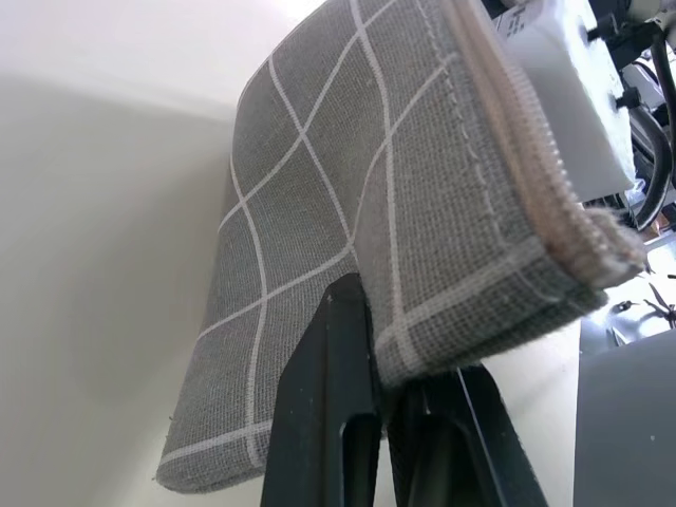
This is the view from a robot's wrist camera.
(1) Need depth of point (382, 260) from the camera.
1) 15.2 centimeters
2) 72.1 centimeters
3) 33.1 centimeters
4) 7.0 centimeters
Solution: 4
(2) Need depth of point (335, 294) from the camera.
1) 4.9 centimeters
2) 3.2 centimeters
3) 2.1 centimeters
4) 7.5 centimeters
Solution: 4
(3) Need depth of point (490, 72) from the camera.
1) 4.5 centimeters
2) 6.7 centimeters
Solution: 2
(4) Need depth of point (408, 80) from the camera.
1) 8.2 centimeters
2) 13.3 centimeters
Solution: 1
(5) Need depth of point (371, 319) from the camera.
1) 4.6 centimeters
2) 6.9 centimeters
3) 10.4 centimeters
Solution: 2
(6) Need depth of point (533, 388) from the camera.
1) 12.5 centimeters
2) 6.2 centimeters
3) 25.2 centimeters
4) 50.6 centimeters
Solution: 3
